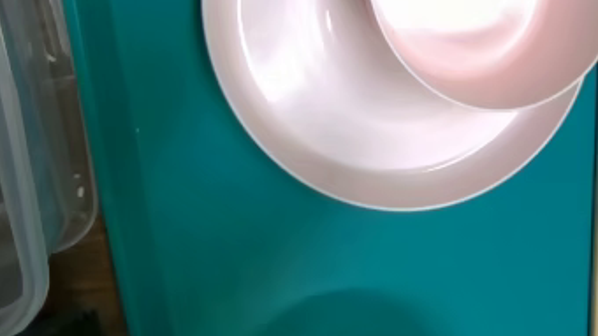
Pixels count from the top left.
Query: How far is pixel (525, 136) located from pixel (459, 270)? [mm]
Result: I get 79 mm.
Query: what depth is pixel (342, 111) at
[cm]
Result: I'd say 26.9 cm.
